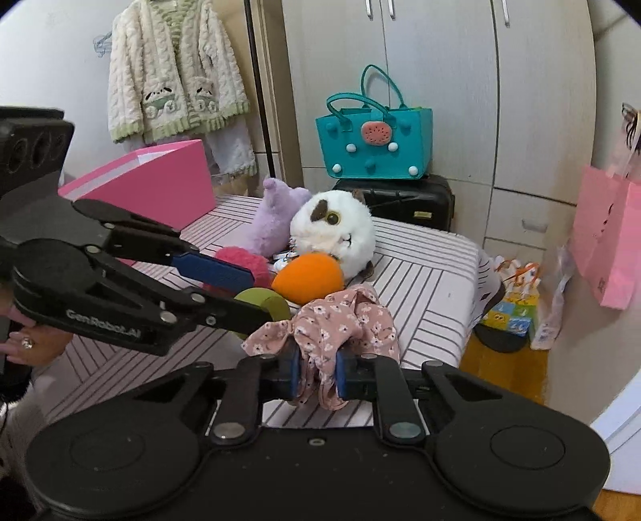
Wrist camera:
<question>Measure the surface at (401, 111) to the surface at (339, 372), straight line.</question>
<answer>approx 773 mm</answer>
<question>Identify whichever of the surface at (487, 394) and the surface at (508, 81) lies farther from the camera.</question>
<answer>That's the surface at (508, 81).</answer>
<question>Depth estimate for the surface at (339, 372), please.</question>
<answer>The surface at (339, 372) sits about 109 mm away.</answer>
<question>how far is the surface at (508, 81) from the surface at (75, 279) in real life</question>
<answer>Around 1020 mm.</answer>
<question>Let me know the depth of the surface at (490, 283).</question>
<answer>Maybe 356 mm.</answer>
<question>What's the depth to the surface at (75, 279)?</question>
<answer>Its depth is about 96 mm.</answer>
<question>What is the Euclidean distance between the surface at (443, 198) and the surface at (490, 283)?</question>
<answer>Close to 459 mm.</answer>
